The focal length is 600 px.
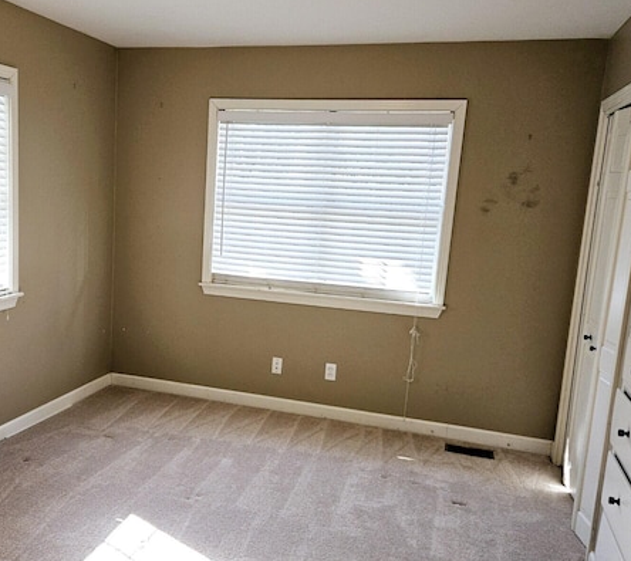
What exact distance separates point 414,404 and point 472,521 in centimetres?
112

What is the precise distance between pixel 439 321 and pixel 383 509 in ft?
4.34

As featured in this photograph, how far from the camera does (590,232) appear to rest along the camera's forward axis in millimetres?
3454

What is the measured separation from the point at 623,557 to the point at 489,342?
1.80 metres

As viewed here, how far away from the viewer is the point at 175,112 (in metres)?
4.16

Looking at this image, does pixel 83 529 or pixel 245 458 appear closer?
pixel 83 529

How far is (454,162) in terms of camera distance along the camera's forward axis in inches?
147

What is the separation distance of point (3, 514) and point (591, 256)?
10.7 ft

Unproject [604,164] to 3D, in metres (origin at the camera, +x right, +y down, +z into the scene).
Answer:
(1.55, -0.62, 3.33)

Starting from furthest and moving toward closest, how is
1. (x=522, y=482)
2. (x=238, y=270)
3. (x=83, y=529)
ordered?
1. (x=238, y=270)
2. (x=522, y=482)
3. (x=83, y=529)

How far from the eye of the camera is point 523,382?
12.5 ft

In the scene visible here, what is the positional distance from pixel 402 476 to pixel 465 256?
1.39 metres

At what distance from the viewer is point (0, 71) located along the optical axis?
3167 millimetres

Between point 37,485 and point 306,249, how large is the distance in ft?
7.03

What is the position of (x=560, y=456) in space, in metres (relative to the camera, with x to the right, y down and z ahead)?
(1.45, 1.05, 3.62)

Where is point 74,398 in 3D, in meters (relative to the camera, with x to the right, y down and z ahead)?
(-1.67, 0.82, 4.08)

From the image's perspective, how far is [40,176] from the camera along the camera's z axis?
356cm

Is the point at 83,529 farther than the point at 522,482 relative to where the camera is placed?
No

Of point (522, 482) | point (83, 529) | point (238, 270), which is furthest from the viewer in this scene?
point (238, 270)

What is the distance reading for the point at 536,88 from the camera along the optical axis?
3.58 metres

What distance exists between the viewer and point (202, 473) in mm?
3206

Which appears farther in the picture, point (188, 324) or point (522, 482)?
point (188, 324)

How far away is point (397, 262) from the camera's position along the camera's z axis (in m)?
3.93
